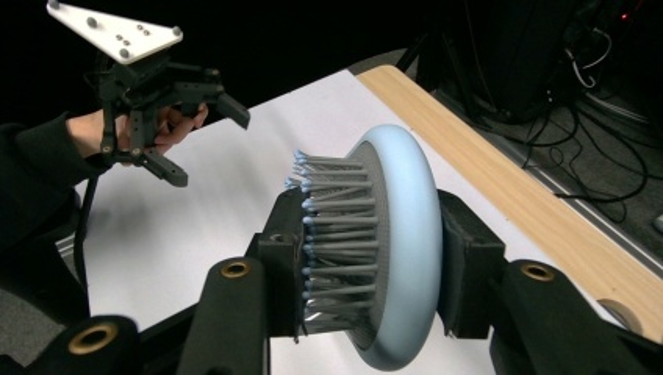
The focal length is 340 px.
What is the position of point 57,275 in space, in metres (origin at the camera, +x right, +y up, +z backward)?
(-0.404, -0.131, -0.498)

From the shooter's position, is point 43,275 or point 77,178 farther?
point 43,275

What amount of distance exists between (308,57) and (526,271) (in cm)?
124.2

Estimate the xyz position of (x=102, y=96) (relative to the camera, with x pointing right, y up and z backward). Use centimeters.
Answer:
(-20.8, 8.3, -30.6)

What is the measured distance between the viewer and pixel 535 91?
133.1 cm

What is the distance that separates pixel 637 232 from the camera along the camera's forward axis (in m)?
1.15

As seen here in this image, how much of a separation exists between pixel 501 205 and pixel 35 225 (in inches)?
22.31

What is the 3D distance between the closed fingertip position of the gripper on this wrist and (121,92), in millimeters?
296

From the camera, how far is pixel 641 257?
3.569ft

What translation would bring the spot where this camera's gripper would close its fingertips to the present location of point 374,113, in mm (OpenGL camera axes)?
(65, 132, -465)

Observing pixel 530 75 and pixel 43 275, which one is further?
pixel 530 75

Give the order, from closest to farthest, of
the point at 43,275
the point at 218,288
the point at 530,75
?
the point at 218,288 → the point at 43,275 → the point at 530,75

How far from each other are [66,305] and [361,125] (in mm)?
557

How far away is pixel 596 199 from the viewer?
4.041ft

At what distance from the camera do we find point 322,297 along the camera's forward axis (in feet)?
0.28

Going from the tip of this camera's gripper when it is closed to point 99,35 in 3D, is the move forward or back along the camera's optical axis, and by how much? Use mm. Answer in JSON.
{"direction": "forward", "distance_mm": 161}

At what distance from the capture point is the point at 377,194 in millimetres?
89

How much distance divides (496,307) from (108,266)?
1.626ft

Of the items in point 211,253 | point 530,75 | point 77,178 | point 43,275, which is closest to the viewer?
point 77,178

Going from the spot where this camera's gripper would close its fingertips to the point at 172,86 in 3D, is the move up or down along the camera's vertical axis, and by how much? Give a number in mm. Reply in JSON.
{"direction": "up", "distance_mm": 108}

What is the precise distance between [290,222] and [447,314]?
0.04m

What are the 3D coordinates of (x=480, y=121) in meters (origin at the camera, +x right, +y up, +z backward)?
(0.670, 0.297, -1.516)

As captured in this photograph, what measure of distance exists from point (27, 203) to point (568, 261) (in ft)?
2.01

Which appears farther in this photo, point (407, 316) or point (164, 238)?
point (164, 238)

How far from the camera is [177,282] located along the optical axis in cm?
41.9

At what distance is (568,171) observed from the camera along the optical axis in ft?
4.33

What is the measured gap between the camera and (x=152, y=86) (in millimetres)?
327
